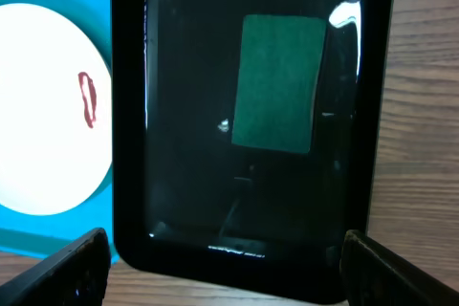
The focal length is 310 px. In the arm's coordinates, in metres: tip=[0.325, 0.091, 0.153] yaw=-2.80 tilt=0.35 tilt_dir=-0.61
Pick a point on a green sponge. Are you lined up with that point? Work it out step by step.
Green sponge: pixel (282, 39)
Spot straight below the gripper: (265, 148)
Offset right in the image ≈ 0.011 m
Offset up in the image ≈ 0.080 m
Image right, in the arm's axes = (cos(yaw), sin(yaw)) = (cos(-2.80), sin(-2.80)) = (-0.942, -0.335)
Image up, in the arm's axes = (-sin(yaw), cos(yaw)) = (0.335, -0.942)
Move = offset right * image right + offset up * image up = 0.011 * (-0.942, -0.335) + 0.080 * (0.335, -0.942) = (0.016, -0.079) m
Target = tip + move = (0.325, 0.091) + (0.016, -0.079) = (0.341, 0.012) m
Distance to move = sqrt(0.016^2 + (-0.079)^2) = 0.081 m
Lined up (within 0.02 m)? 0.081 >= 0.02, so no
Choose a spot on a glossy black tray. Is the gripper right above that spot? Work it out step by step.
Glossy black tray: pixel (236, 214)
Spot straight below the gripper: (265, 148)
Offset right in the image ≈ -0.023 m
Offset up in the image ≈ -0.059 m
Image right, in the arm's axes = (cos(yaw), sin(yaw)) = (cos(-2.80), sin(-2.80)) = (-0.942, -0.335)
Image up, in the arm's axes = (-sin(yaw), cos(yaw)) = (0.335, -0.942)
Move = offset right * image right + offset up * image up = -0.023 * (-0.942, -0.335) + (-0.059) * (0.335, -0.942) = (0.002, 0.063) m
Target = tip + move = (0.325, 0.091) + (0.002, 0.063) = (0.327, 0.154) m
Distance to move = sqrt(0.002^2 + 0.063^2) = 0.063 m
Lined up (within 0.02 m)? 0.063 >= 0.02, so no
